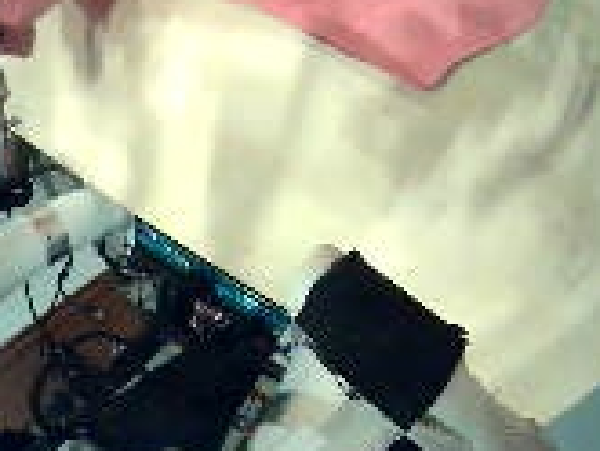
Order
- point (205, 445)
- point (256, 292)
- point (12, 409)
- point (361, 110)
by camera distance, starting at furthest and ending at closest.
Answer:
1. point (12, 409)
2. point (205, 445)
3. point (256, 292)
4. point (361, 110)

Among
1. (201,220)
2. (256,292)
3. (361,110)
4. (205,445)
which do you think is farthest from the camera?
(205,445)

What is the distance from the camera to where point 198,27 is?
0.687 feet

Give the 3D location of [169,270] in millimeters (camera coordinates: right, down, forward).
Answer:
(-238, 85, 462)

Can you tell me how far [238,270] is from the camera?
328 mm

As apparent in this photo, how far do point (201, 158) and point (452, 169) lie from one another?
9.24 inches

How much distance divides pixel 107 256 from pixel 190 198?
0.341 metres

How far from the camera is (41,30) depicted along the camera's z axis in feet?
0.814

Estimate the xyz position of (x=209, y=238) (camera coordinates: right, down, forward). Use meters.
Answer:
(-0.110, 0.016, 0.320)

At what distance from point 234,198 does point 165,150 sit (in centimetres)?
10.3

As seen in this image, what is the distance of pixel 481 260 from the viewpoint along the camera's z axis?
0.739ft

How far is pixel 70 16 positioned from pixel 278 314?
1.745ft

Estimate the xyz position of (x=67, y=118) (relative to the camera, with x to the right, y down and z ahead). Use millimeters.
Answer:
(-357, -177, 314)

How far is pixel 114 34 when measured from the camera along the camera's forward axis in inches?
9.11

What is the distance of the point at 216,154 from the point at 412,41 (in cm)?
20.1

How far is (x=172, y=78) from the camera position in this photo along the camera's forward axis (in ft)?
0.789

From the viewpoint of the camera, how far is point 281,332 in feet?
1.364

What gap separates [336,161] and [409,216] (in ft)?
0.252

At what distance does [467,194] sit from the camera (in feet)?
0.684

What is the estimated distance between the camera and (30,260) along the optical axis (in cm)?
26.0

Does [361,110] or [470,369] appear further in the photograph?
[470,369]

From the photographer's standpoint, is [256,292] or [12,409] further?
[12,409]
